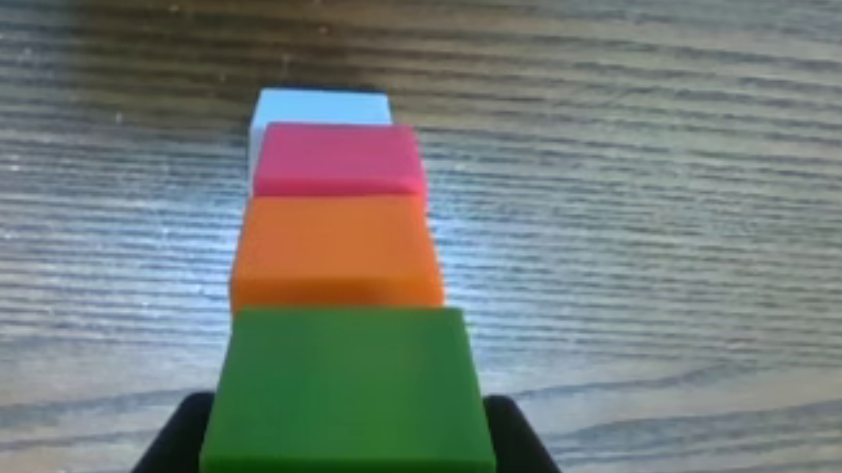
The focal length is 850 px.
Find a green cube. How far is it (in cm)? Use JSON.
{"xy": [349, 458], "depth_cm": 7.4}
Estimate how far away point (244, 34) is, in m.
0.17
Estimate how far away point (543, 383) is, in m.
0.20
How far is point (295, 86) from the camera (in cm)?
17.3
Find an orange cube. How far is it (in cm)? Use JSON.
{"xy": [331, 252], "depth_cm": 10.7}
